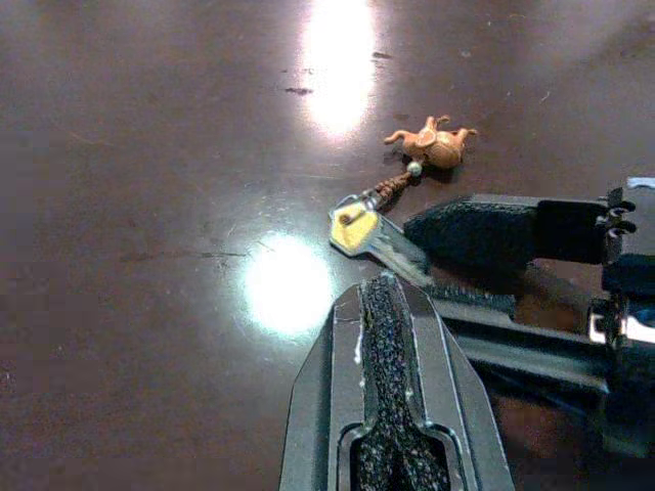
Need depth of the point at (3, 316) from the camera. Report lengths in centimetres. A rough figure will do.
15
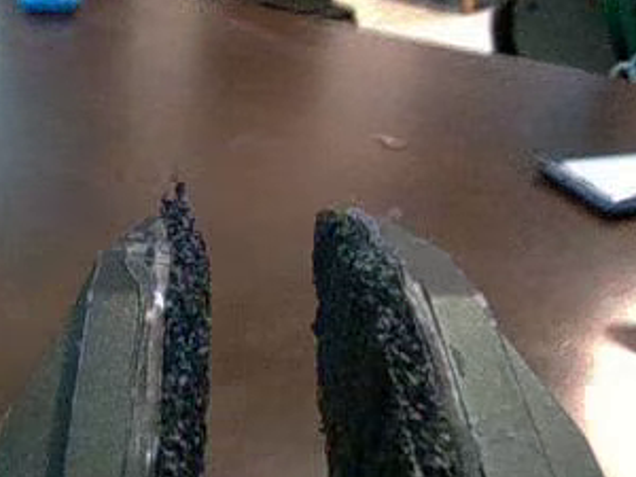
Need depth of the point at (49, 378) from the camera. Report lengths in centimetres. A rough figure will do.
8
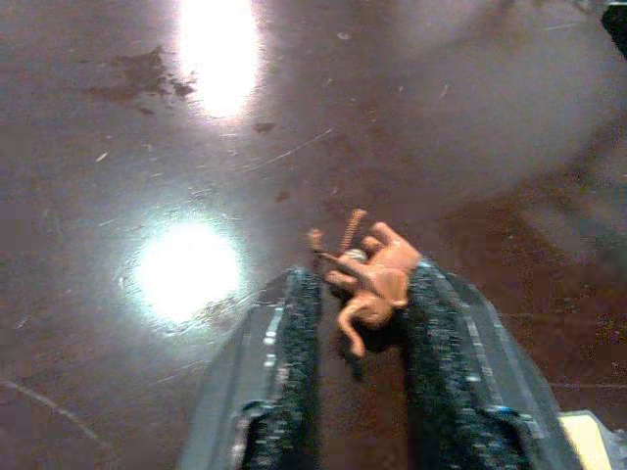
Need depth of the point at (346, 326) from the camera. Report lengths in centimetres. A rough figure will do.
10
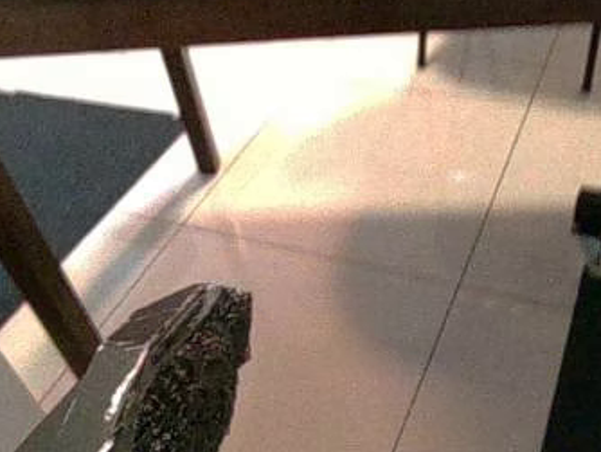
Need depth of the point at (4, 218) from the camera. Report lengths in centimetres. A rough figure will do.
81
